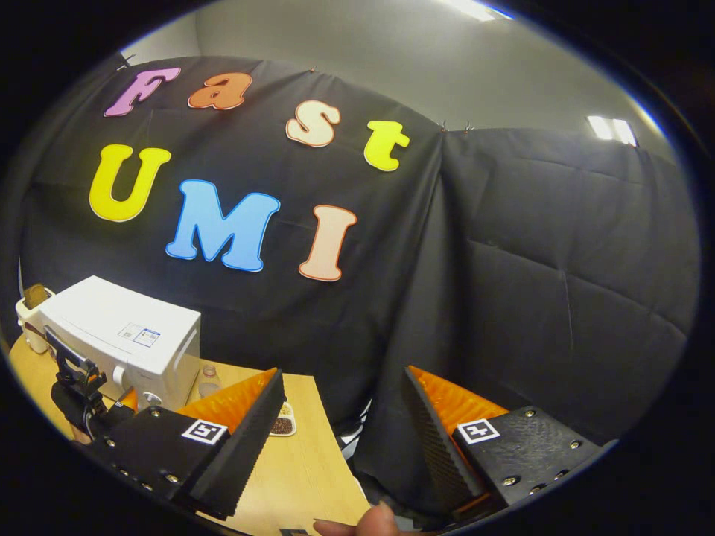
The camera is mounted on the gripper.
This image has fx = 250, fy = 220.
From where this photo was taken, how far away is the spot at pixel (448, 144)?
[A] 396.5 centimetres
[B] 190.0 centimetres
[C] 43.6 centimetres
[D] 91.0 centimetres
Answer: [D] 91.0 centimetres
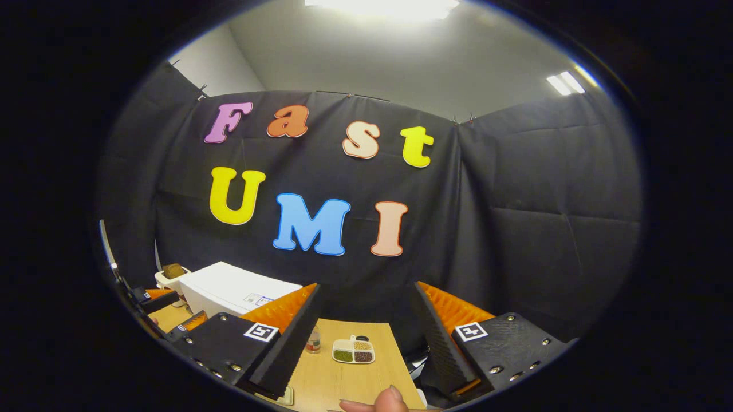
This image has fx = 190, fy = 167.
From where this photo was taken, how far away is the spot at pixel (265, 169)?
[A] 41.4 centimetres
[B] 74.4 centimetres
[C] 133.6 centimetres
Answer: [B] 74.4 centimetres
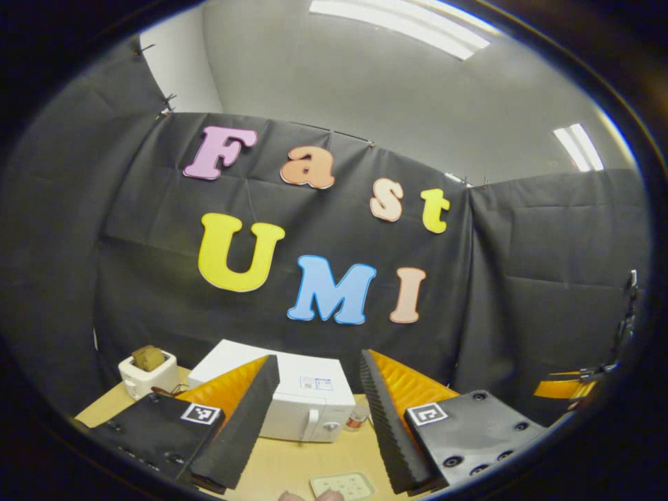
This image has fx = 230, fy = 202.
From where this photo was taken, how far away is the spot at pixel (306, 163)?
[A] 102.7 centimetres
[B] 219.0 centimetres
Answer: [A] 102.7 centimetres
